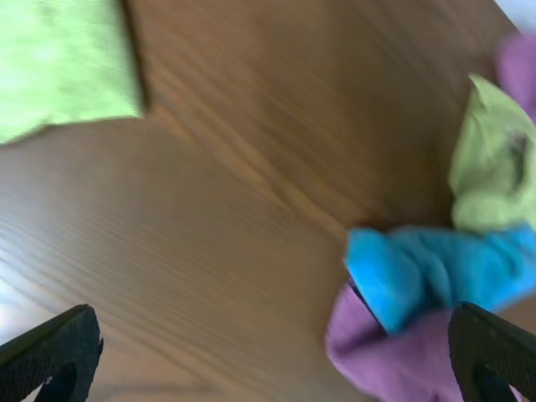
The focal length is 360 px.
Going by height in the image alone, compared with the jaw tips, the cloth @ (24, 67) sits higher.
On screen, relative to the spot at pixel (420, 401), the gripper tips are higher.
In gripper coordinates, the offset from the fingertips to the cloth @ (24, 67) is 16cm left, 5cm up and 18cm forward.
